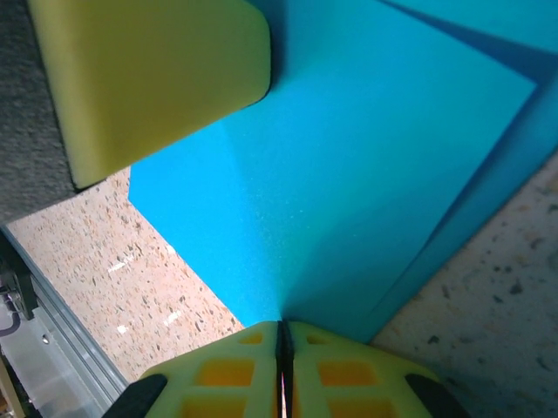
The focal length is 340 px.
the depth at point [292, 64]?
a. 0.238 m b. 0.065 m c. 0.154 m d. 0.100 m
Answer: b
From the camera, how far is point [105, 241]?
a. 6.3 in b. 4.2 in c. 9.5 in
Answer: a
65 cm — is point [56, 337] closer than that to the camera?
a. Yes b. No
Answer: a
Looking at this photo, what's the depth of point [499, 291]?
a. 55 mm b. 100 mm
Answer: a
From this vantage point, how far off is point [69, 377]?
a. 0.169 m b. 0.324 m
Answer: b
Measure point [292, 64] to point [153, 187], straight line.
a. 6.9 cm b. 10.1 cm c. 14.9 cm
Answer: a
